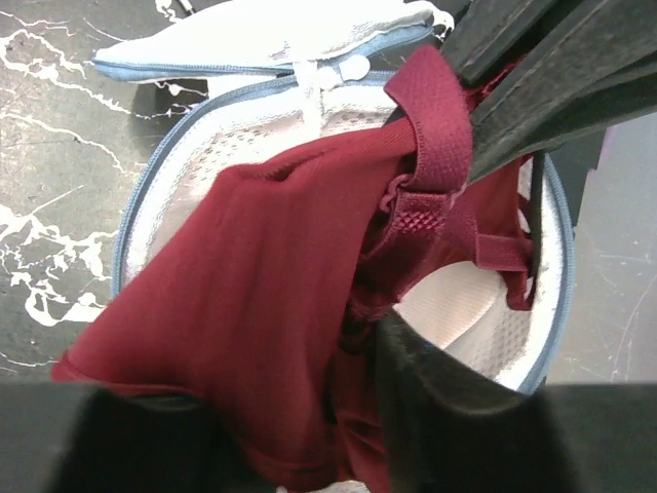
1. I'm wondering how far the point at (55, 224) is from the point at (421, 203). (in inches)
9.6
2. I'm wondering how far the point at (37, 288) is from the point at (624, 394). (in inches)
11.2
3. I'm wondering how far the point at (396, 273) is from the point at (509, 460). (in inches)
2.2
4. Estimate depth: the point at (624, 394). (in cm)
3.3
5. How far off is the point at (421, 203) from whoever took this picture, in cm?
8.0
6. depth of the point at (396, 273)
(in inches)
3.5
